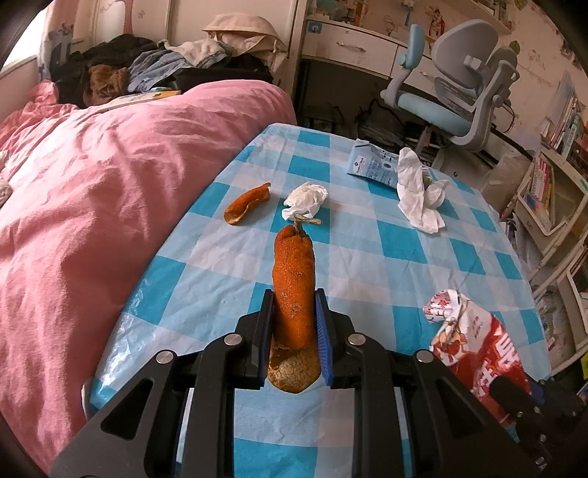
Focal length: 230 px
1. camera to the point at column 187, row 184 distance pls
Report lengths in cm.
21.5 cm
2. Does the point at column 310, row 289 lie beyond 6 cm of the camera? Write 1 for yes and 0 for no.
1
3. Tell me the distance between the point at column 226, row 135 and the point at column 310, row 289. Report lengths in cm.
28.7 cm
